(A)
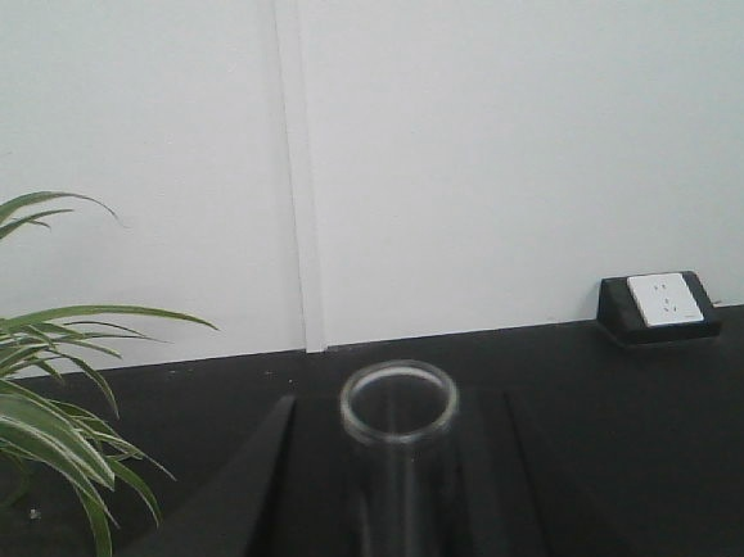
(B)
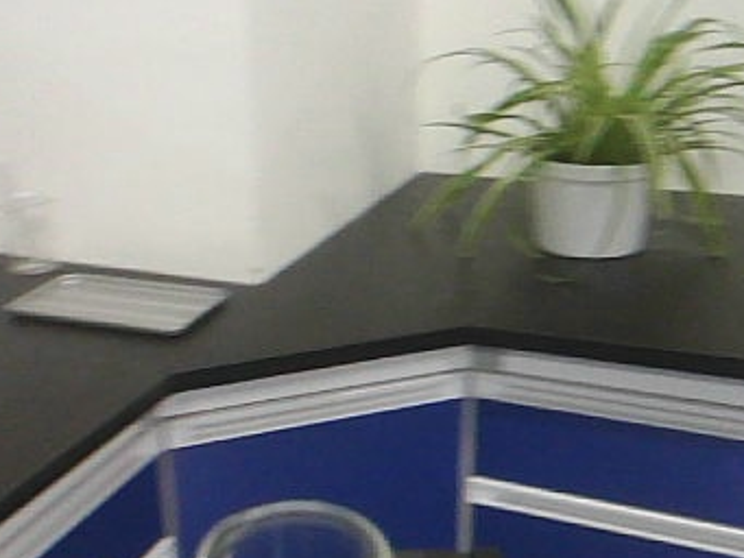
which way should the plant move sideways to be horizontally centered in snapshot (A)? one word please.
right

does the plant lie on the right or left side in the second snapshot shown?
right

